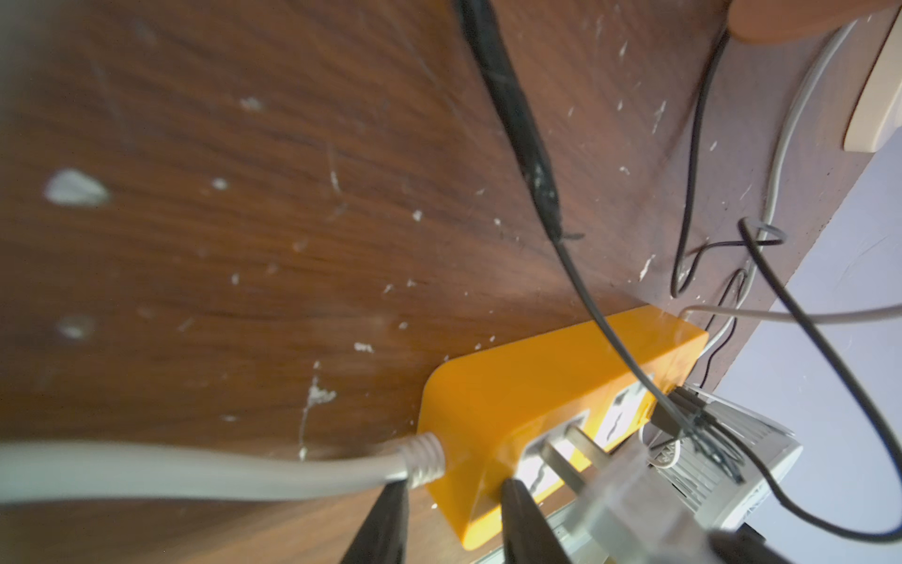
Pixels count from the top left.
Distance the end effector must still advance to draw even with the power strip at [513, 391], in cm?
1.2 cm.

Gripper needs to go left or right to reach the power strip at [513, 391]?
Right.

